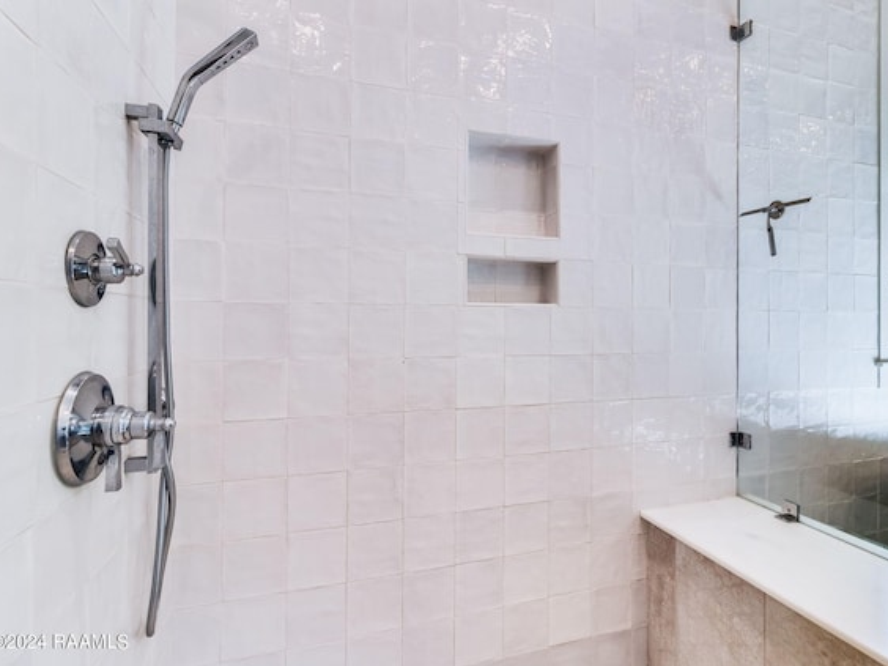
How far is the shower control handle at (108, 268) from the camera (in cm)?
80.7
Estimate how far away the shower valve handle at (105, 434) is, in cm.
80.3
